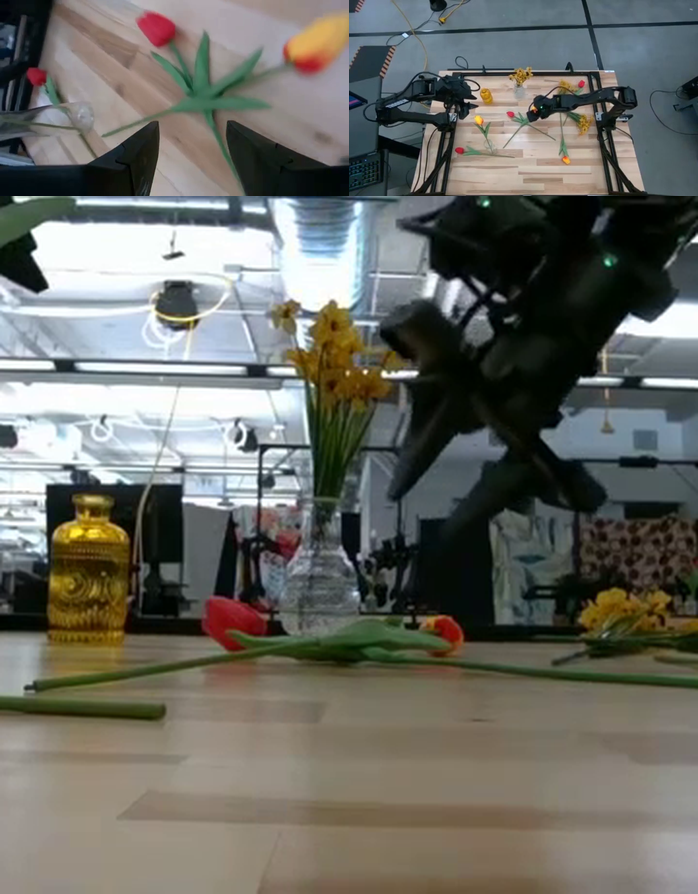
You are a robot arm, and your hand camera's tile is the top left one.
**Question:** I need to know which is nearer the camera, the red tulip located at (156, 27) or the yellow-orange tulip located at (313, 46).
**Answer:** Pretty sure it's the yellow-orange tulip.

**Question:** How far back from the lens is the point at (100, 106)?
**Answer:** Its depth is about 31.9 centimetres.

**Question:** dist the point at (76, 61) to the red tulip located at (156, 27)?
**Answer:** approx 24.9 centimetres

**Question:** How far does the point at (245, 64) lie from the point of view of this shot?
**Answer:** It's about 17.4 centimetres away.

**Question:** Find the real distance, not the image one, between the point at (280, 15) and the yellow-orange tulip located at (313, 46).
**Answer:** ~5.1 centimetres

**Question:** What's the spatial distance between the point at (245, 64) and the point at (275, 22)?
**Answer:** Roughly 4.5 centimetres.

